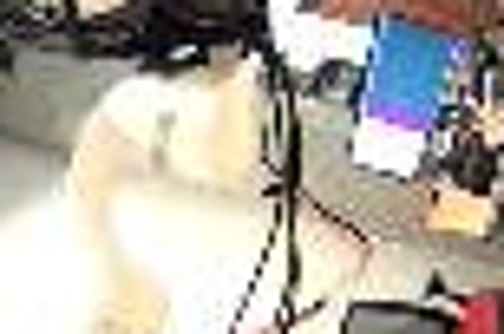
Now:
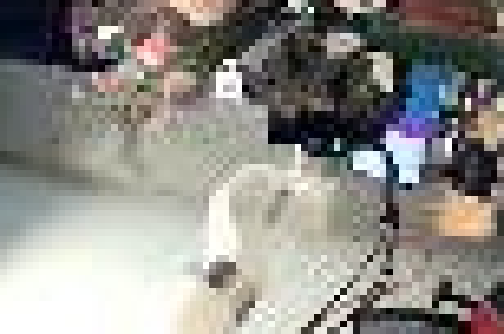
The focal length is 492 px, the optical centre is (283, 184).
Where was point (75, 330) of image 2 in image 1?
[65, 307]
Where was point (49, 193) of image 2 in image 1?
[44, 168]
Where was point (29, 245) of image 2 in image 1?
[23, 220]
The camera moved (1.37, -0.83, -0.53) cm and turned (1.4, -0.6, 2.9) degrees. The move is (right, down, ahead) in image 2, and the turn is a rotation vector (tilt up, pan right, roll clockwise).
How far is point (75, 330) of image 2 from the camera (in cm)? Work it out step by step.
Same point in image 1: (65, 307)
Lens distortion: too large to triangulate
Depth by eye ≈ 216.3 cm
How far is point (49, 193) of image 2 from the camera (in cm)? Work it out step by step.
Same point in image 1: (44, 168)
Lens distortion: too large to triangulate
Depth by eye ≈ 293.9 cm
